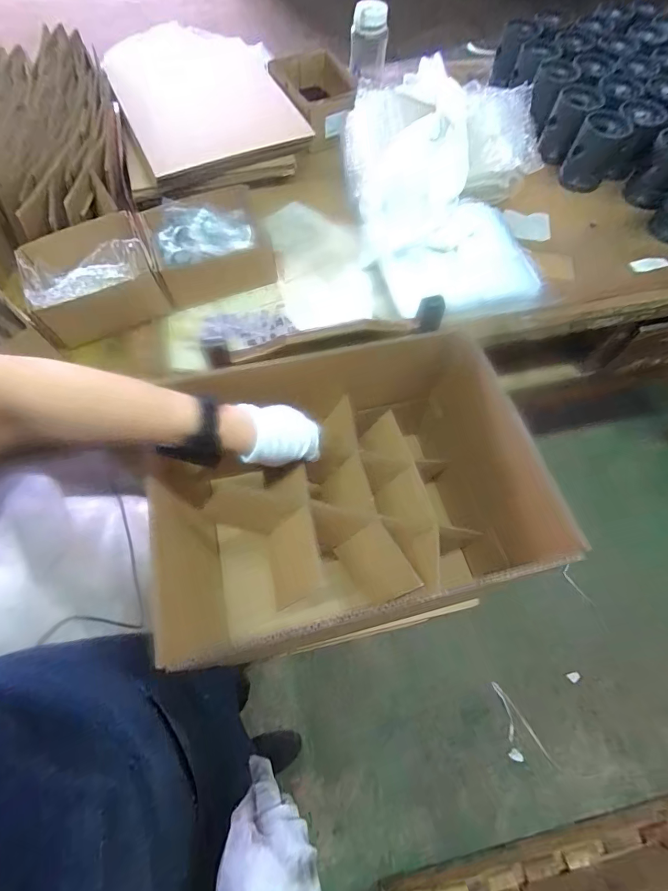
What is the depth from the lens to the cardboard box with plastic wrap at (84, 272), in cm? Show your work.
Opposite edges: (26, 304), (151, 258)
Real size across the view: about 21.9 cm
Size in the image = sqrt((151 - 26)^2 + (304 - 258)^2) = 133 px
Focal length: about 400 px
Distance = focal length * real size / size in the image = 400 * 21.9 / 133 = 65.9 cm
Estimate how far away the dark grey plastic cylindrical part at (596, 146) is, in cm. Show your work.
Opposite edges: (616, 111), (573, 191)
Real size across the view: about 19.6 cm
Size in the image = sqrt((616 - 573)^2 + (191 - 111)^2) = 91 px
Distance = focal length * real size / size in the image = 400 * 19.6 / 91 = 86.2 cm
